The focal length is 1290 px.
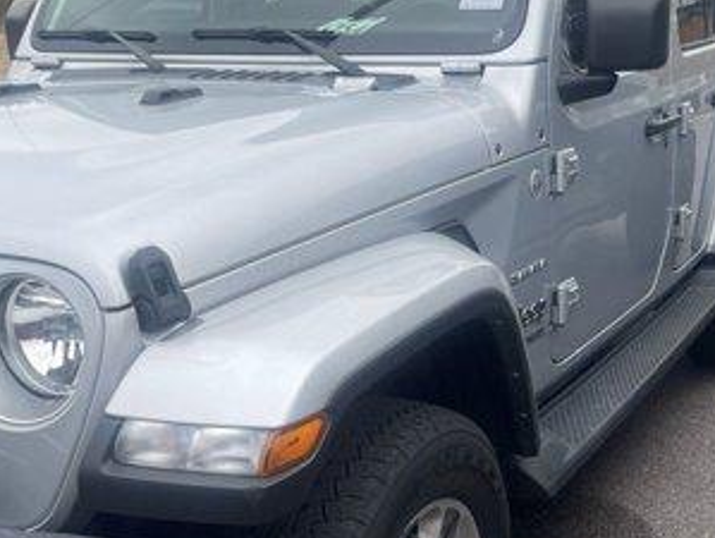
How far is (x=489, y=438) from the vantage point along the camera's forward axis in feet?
9.26

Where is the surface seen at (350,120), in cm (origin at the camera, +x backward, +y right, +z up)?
(-283, -2, 32)

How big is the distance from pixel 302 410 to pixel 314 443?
61 millimetres

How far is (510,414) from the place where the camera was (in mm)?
2800

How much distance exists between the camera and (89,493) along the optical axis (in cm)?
193

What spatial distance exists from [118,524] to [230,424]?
298 mm

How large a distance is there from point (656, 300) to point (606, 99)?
0.98m

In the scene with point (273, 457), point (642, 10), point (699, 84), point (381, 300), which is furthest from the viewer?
point (699, 84)

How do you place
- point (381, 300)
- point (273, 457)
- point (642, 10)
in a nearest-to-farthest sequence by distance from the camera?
point (273, 457), point (381, 300), point (642, 10)

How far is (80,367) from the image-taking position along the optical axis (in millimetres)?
2013

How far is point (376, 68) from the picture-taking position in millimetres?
3309

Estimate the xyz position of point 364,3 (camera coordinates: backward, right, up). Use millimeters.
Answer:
(-3436, 19, 695)

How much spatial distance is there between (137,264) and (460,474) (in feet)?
2.59

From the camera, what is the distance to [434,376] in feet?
9.09

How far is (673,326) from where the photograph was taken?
436 centimetres

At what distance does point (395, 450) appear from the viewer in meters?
2.27

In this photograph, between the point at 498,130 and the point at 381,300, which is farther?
the point at 498,130

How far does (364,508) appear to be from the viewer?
2.16 meters

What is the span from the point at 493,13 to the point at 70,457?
5.90 ft

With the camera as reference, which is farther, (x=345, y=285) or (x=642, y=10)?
(x=642, y=10)

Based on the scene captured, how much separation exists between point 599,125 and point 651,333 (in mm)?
962

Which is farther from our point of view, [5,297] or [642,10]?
[642,10]

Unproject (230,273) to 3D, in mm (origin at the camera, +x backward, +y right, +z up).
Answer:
(-2219, -217, -9)
